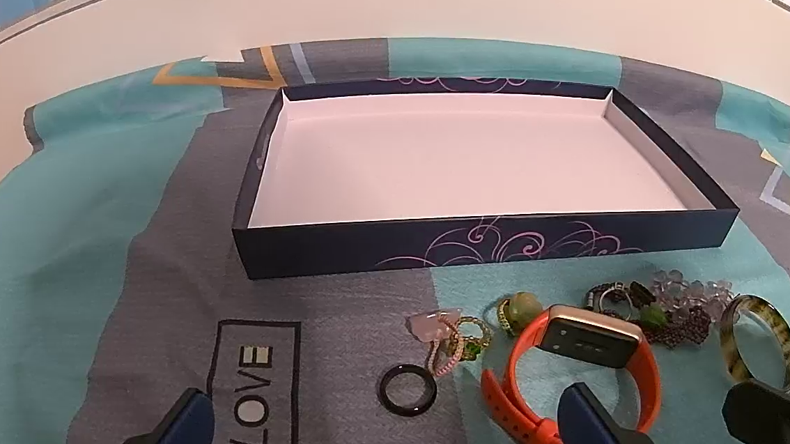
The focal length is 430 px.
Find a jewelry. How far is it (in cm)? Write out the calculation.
Position in the image: (417, 371)
Endpoints: (381, 380), (435, 400)
Span in pixels = sqrt((435 - 381)^2 + (400 - 380)^2) = 58 px
Physical span ≈ 2.3 cm
Distance = focal length * physical span / span in pixels = 430 * 2.3 / 58 = 17.1 cm
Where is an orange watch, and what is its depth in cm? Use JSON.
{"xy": [564, 330], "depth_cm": 16.3}
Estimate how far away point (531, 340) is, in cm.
16.5
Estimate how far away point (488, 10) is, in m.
0.358
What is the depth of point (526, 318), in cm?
17.9
